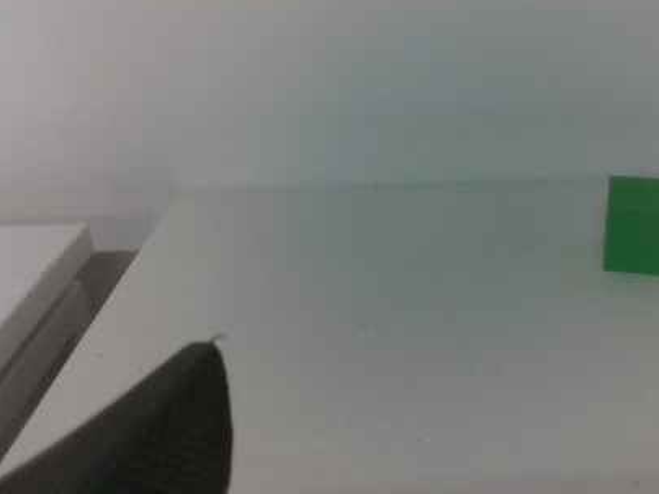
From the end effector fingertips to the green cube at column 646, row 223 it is 15.9 in.
